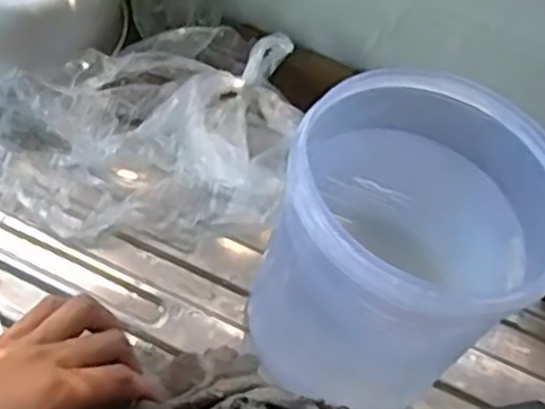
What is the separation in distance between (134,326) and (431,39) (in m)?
0.296

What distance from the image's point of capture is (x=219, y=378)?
478mm

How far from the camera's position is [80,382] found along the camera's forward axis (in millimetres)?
397

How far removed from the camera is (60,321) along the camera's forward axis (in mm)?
421

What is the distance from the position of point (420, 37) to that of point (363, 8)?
0.046 metres

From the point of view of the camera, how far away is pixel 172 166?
541 mm

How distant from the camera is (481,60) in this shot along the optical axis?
1.916 ft

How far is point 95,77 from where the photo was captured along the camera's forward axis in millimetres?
533

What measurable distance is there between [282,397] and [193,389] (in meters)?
0.052

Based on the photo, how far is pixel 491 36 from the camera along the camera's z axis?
22.45 inches

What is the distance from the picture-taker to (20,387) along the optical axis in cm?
39.1

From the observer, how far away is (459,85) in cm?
42.9

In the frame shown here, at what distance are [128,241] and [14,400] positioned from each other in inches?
6.48

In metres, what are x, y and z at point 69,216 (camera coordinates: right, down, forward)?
(-0.135, 0.009, 0.509)

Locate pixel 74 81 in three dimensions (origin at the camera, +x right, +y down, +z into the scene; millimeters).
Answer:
(-138, -85, 527)

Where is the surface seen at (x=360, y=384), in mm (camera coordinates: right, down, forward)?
(45, 98, 458)

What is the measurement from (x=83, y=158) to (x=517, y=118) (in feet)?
0.914
